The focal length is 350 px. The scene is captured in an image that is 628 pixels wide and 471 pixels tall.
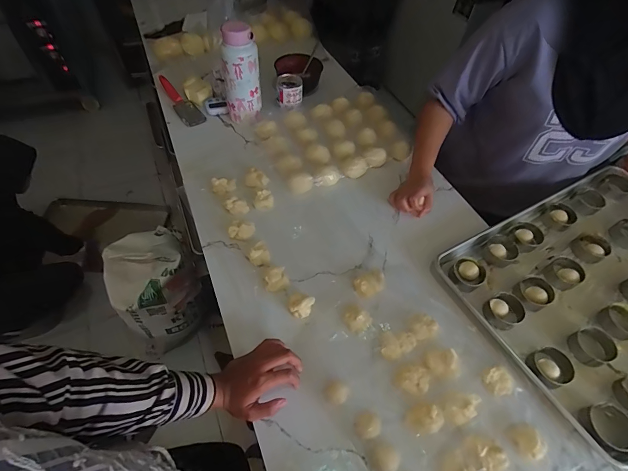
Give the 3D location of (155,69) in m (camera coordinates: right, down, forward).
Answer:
(-0.539, -0.565, 1.169)

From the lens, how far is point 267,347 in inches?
21.55

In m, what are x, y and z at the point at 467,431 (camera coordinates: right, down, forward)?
(0.226, 0.289, 0.514)

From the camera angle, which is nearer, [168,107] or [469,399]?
[469,399]

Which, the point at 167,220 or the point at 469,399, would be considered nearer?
the point at 469,399

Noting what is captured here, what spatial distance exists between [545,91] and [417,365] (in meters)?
0.57

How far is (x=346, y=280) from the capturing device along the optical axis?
0.66m

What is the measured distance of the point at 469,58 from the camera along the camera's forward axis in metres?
0.71

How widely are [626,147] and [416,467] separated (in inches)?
34.30

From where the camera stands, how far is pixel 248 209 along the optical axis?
2.473ft

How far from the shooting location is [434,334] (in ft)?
1.94

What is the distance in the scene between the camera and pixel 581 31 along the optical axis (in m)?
0.62

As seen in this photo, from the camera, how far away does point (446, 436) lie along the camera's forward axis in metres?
0.50

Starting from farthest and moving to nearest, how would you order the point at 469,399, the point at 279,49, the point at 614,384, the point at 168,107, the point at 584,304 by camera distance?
the point at 279,49 > the point at 168,107 > the point at 584,304 > the point at 614,384 > the point at 469,399

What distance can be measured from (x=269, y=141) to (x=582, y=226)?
2.430 feet

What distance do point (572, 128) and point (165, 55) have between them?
116.5 cm

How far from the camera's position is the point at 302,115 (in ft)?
2.99

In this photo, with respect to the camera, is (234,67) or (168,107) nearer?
(234,67)

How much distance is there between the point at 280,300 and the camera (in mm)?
622

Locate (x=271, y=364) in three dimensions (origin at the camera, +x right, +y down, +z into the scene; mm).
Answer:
(-64, 191, 514)

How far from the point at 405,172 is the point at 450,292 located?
0.34 meters

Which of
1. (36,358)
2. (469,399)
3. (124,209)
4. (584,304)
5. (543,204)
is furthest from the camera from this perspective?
(124,209)

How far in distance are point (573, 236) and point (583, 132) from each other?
0.22 m
